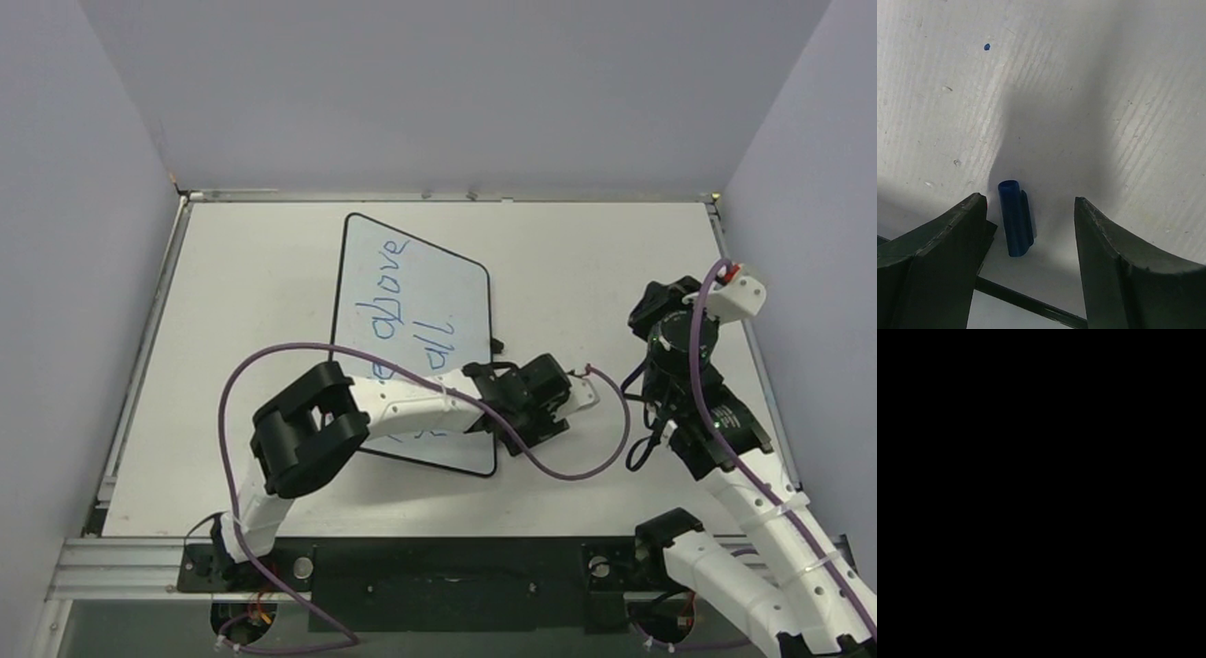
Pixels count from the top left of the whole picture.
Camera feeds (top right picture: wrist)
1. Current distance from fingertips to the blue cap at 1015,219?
14 mm
